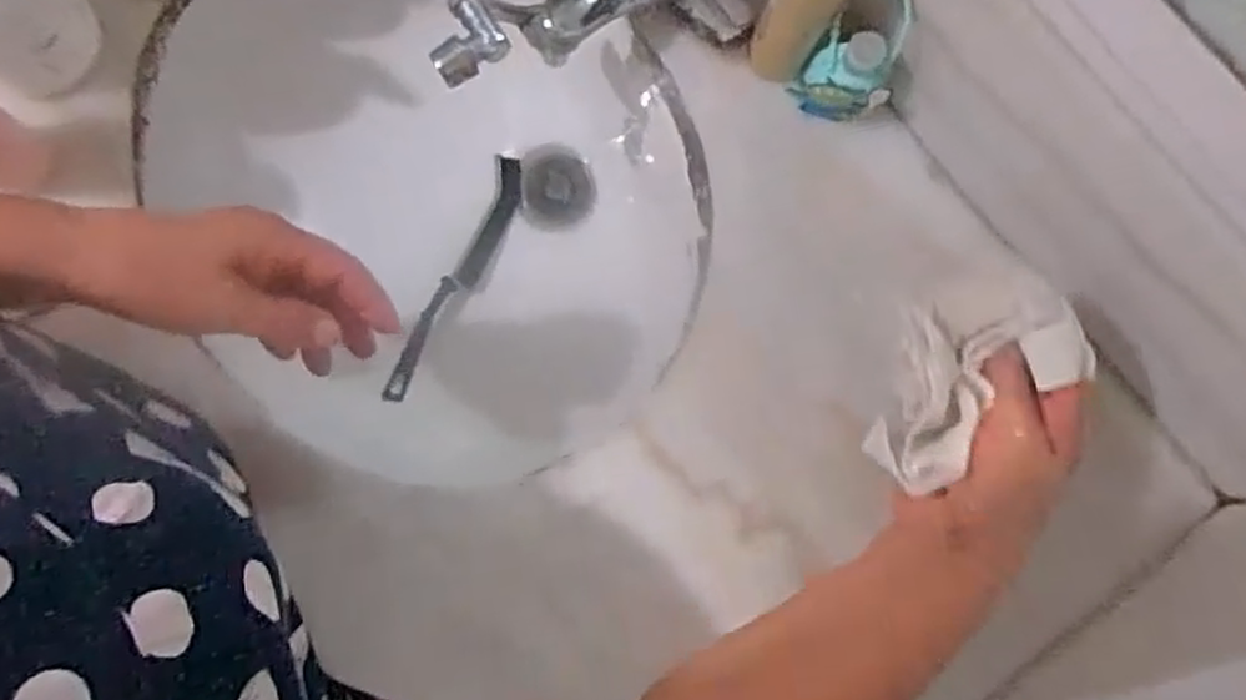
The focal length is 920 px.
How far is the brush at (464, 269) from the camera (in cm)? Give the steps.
Edges: (519, 159), (397, 402)
Physical span across the view: about 20.8 cm
Span in pixels = sqrt((519 - 397)^2 + (402 - 159)^2) = 272 px
Depth = focal length * physical span / span in pixels = 920 * 20.8 / 272 = 70.4 cm
